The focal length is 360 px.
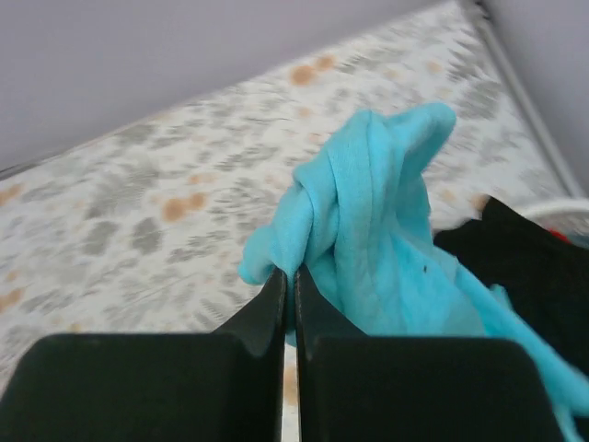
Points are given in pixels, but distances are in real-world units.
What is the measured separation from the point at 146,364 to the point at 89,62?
2.093 feet

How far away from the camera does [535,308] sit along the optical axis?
35.1 cm

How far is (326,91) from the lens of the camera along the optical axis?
57.0 cm

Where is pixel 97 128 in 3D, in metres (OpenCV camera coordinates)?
(-0.368, -0.180, 0.668)

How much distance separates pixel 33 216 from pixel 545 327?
0.801m

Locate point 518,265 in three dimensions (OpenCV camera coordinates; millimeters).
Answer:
(232, 42, 372)

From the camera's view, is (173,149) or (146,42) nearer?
(146,42)

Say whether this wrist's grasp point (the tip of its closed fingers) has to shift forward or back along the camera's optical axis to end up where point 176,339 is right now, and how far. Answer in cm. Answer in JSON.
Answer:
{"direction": "back", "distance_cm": 11.5}

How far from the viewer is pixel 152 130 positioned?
2.119 feet

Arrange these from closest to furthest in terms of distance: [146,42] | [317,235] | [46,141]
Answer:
[317,235] → [146,42] → [46,141]

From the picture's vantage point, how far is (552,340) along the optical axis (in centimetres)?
33.6

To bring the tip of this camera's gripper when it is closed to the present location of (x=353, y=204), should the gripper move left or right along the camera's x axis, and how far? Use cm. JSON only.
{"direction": "right", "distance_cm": 2.5}

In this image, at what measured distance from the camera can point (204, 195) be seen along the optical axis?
576 mm

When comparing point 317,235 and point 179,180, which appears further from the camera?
point 179,180

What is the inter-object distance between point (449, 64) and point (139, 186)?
1.737ft

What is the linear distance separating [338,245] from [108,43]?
0.535 metres

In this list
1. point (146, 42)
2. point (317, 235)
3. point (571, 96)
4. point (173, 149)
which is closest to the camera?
point (317, 235)

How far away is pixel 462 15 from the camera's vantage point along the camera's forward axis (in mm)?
545

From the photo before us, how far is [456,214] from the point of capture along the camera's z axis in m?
0.465

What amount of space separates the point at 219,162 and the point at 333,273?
47.1 cm

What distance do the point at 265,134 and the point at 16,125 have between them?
1.463ft

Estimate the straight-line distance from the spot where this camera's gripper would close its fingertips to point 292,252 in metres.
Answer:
0.019

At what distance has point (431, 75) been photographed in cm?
53.0

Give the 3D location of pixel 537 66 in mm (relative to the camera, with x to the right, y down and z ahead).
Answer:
(331, -216, 488)

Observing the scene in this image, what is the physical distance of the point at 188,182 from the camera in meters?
0.591

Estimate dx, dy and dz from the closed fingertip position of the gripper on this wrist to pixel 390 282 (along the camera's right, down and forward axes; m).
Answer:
(0.043, 0.006, 0.010)

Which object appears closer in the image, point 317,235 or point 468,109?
point 317,235
